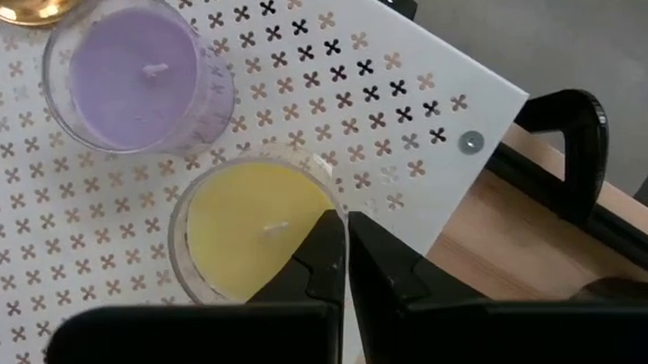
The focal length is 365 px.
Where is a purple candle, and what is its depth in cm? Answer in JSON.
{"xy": [133, 72], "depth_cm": 12.1}
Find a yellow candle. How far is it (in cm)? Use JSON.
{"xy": [242, 229], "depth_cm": 11.1}
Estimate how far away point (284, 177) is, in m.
0.11
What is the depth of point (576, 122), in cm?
26.9
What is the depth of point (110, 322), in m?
0.03
